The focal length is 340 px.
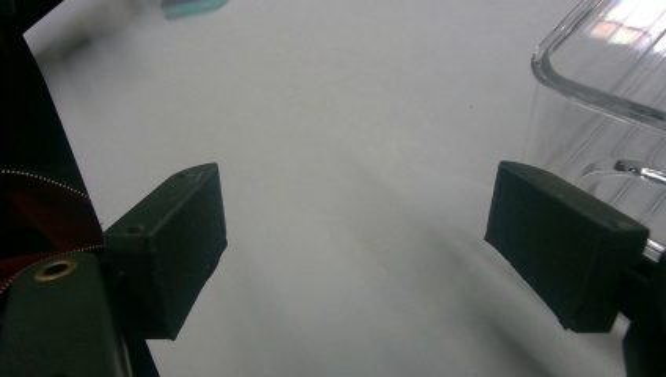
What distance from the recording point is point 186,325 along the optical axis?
0.159m

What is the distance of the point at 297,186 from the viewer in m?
0.175

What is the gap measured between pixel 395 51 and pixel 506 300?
14.5cm

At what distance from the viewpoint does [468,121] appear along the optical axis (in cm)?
15.9

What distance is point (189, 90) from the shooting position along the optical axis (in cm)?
25.1

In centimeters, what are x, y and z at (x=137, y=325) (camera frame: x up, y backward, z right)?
(-2.8, -7.0, -4.0)

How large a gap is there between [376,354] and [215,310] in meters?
0.077

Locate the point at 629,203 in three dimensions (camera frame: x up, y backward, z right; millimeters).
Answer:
(-5, -120, 105)

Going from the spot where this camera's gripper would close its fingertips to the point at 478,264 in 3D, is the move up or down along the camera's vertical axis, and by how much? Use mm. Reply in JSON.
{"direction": "down", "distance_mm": 22}

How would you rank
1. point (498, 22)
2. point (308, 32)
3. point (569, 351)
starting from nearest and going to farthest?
point (569, 351)
point (498, 22)
point (308, 32)

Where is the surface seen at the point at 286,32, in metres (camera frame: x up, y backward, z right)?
(0.112, -0.244, -0.033)

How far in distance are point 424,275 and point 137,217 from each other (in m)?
0.102

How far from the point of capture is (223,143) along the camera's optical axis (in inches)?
8.26

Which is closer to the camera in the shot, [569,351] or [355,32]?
[569,351]

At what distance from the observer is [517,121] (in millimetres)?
150

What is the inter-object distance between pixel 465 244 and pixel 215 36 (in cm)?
24.9

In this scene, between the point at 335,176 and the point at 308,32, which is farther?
the point at 308,32

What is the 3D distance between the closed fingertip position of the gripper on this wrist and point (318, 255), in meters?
0.049

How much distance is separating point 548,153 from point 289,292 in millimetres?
123

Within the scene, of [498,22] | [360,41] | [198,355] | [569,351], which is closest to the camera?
[569,351]

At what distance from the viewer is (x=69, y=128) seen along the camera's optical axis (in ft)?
0.925

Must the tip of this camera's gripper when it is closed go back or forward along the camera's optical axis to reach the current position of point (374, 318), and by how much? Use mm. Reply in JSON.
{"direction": "forward", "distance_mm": 19}

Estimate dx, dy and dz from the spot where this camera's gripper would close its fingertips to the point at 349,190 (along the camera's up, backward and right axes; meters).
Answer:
(0.005, -0.051, -0.001)

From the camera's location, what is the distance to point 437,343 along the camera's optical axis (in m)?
0.120

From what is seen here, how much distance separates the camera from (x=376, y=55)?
20.2cm

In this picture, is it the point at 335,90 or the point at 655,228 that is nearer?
the point at 655,228
